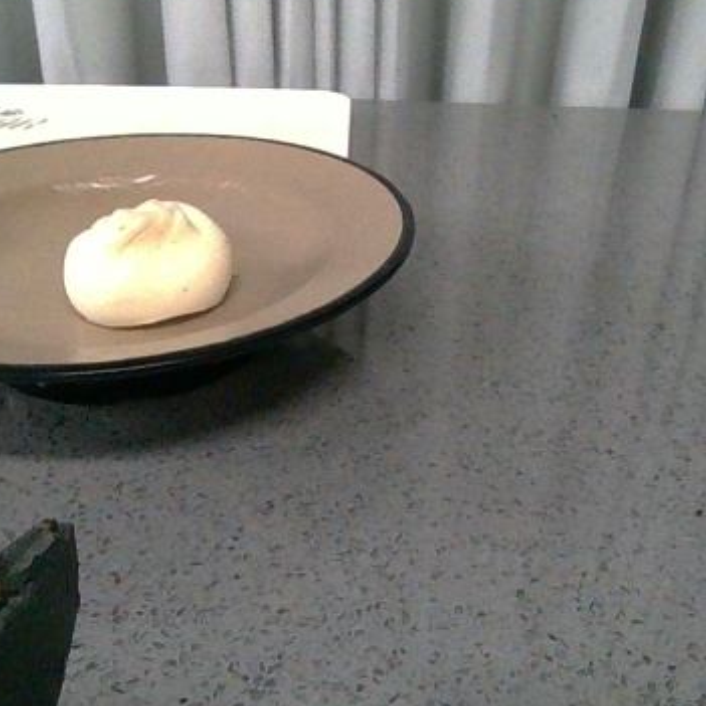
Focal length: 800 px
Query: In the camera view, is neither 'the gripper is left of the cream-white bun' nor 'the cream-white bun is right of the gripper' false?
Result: no
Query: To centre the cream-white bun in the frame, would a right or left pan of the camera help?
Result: left
